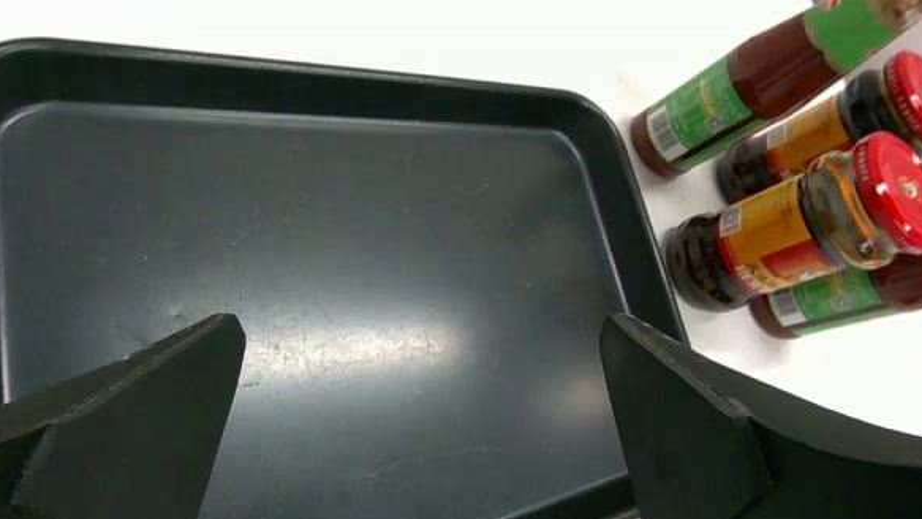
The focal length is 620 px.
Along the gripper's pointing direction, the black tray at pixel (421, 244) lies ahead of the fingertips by 0.13 metres.
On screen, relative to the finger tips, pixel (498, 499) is lower.
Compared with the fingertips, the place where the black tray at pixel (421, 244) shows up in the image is higher.
